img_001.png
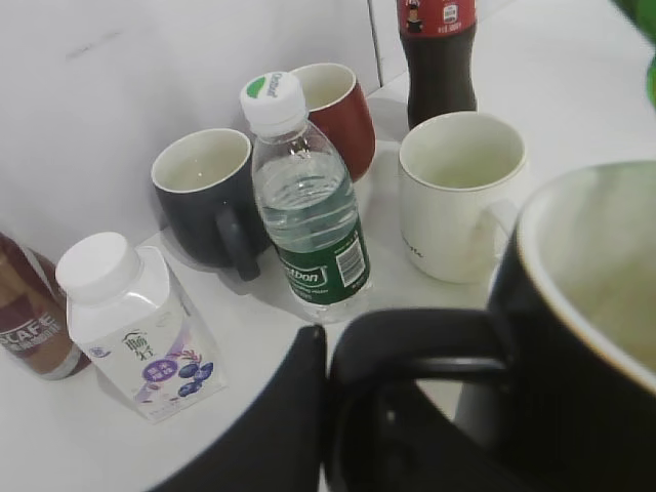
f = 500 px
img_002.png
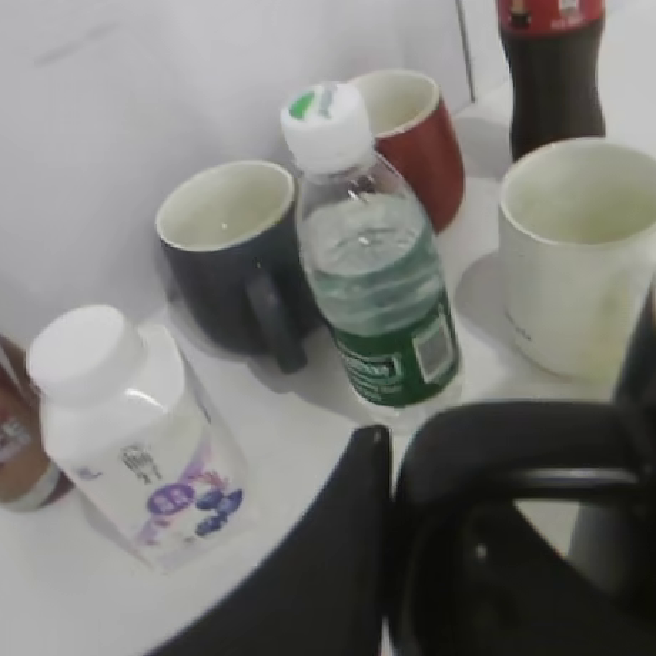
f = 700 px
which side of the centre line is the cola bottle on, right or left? Right
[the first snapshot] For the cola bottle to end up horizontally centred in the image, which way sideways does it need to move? Left
